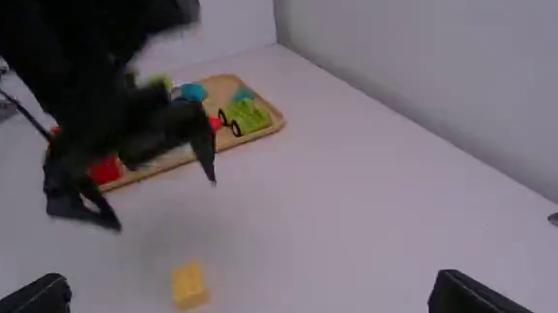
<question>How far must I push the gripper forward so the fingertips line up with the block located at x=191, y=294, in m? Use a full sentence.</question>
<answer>Along where the gripper points, the separation between its tips and the block located at x=191, y=294 is 0.194 metres.</answer>
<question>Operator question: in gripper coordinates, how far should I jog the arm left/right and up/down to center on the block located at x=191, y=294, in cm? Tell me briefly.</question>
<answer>You'd move 5.6 centimetres to the left and 20.3 centimetres down.</answer>
